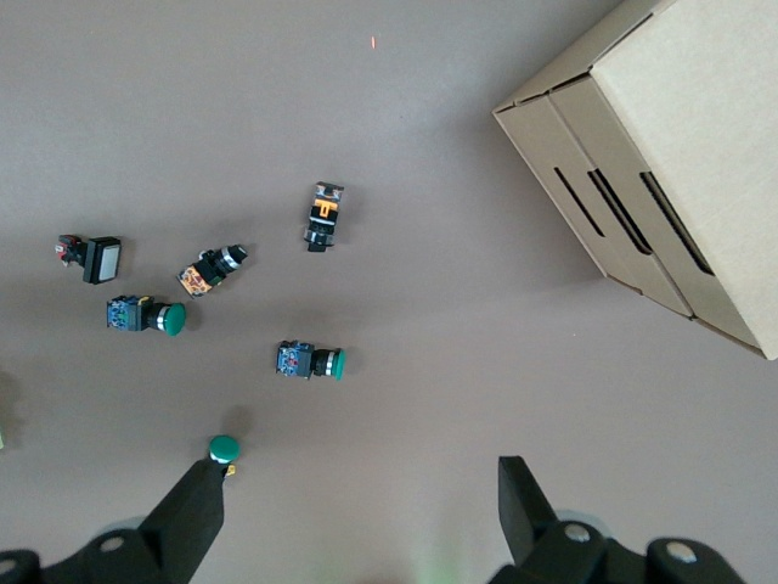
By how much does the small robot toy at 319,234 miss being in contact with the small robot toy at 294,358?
approx. 0.114 meters

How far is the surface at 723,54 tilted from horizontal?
approx. 1 degree

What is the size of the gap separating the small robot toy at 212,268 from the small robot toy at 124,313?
approx. 0.017 meters

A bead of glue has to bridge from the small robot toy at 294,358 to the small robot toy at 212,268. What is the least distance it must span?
approx. 0.100 meters

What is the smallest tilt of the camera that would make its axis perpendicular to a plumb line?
approx. 74 degrees

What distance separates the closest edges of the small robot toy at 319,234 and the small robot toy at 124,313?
approx. 0.163 meters

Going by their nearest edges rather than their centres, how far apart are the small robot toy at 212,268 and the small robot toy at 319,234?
approx. 0.071 meters

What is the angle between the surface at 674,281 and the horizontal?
approx. 86 degrees

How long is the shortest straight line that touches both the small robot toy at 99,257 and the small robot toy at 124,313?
approx. 0.021 meters

